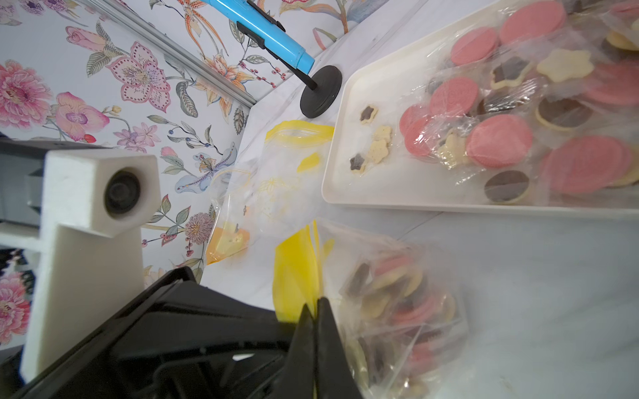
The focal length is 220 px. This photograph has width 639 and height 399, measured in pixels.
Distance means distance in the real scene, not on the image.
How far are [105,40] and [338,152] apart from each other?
68.6 cm

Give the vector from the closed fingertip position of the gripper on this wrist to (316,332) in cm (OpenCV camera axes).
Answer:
(0.1, -0.3, -1.5)

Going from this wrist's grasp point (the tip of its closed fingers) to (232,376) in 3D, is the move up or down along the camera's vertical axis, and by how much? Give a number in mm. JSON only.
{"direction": "down", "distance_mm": 37}

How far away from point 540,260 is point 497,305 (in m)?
0.046

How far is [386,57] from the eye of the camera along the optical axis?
0.348m

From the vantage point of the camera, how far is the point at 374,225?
28.9 cm

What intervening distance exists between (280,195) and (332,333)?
39.9 cm

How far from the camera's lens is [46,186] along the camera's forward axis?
0.075m

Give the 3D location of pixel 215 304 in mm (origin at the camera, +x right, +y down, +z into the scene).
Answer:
(-46, 50, 106)

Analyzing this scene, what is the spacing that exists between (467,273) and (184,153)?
2.427 ft

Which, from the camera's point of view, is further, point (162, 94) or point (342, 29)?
point (162, 94)

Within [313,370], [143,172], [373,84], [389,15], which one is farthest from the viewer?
[389,15]

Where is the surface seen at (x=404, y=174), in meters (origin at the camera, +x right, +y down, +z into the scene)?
(0.114, -0.020, 0.277)

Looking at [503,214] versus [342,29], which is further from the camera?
[342,29]

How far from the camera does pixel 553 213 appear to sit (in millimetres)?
172

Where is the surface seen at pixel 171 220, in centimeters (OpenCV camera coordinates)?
(-40.7, 7.9, 64.8)

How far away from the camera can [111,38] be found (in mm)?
587

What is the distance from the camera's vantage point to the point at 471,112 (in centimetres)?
21.7

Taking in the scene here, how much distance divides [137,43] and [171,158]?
30.7 centimetres

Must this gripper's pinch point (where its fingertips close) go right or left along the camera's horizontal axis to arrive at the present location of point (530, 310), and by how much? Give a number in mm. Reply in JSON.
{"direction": "right", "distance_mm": 166}

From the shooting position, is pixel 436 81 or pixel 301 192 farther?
pixel 301 192

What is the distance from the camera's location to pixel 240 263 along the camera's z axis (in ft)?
1.656

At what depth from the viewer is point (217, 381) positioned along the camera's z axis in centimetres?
11.0

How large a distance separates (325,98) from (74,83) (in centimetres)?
60.6

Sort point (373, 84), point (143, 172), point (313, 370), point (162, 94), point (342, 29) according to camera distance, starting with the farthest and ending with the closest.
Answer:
point (162, 94) → point (342, 29) → point (373, 84) → point (143, 172) → point (313, 370)

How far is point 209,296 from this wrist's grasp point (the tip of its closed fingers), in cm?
5.5

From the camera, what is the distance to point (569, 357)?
151 mm
